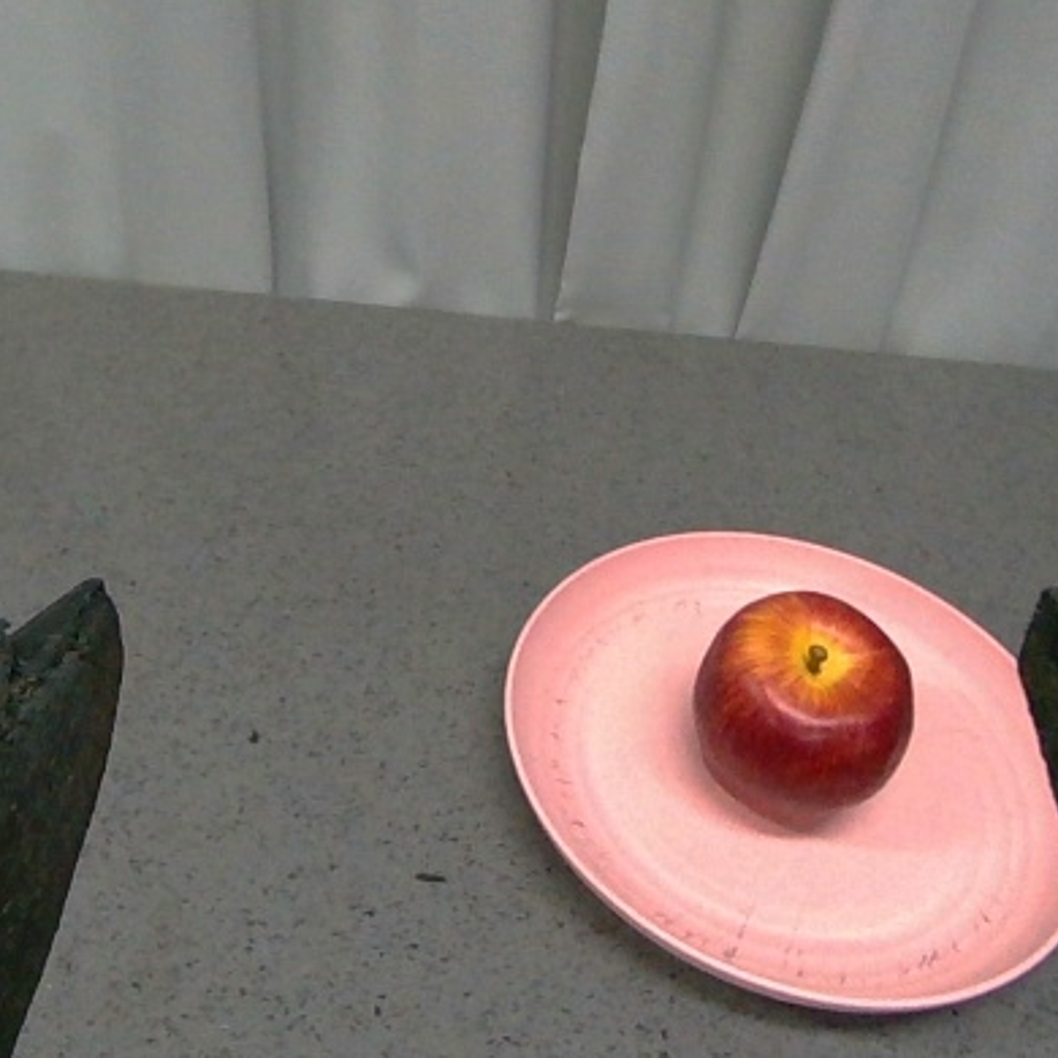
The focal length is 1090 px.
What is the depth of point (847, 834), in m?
0.41
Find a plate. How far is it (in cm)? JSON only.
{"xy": [937, 888], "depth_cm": 39.6}
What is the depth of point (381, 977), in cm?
36.2
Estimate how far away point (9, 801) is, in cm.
7.9
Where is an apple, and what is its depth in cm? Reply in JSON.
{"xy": [804, 703], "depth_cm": 38.1}
